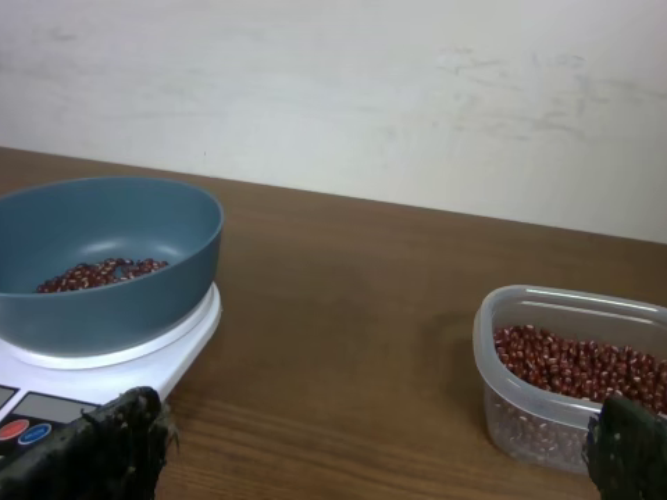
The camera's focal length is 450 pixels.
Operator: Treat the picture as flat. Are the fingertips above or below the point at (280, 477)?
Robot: Above
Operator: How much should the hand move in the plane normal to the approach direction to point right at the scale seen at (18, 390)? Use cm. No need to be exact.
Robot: Left by 23 cm, then down by 12 cm
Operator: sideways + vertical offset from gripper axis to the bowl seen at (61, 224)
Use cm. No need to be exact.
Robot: Left by 26 cm, then down by 6 cm
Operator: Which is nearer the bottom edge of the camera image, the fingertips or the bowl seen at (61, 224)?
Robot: The fingertips
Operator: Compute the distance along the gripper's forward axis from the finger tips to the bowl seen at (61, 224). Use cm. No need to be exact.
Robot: 26 cm
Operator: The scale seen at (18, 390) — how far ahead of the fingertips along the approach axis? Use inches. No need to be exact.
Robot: 6 in
